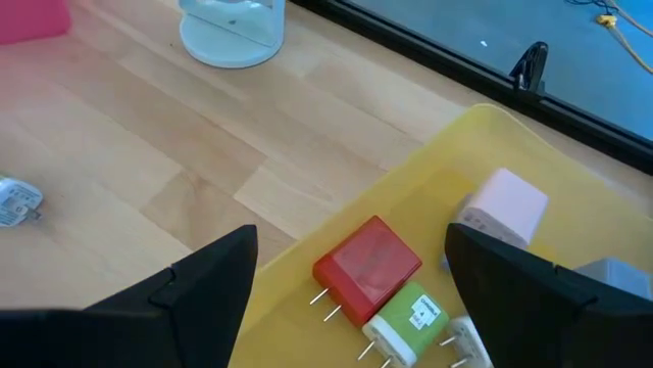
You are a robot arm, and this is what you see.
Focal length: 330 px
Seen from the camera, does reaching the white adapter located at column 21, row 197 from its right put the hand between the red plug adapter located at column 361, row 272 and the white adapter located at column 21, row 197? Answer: yes
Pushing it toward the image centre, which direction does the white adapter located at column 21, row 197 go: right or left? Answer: right
